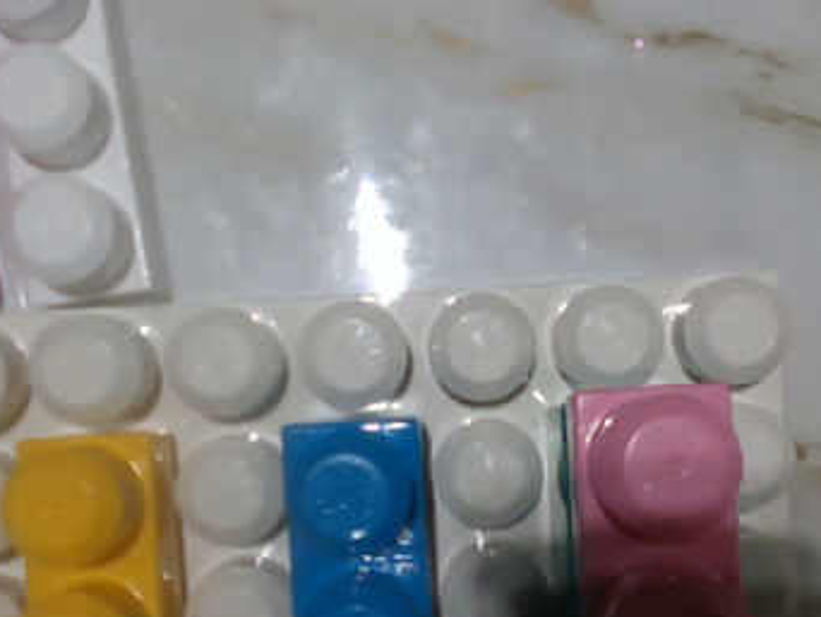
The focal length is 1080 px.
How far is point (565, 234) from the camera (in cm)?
30.1
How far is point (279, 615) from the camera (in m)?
0.254
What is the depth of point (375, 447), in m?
0.231
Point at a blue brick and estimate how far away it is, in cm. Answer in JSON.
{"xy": [361, 577], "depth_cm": 22.7}
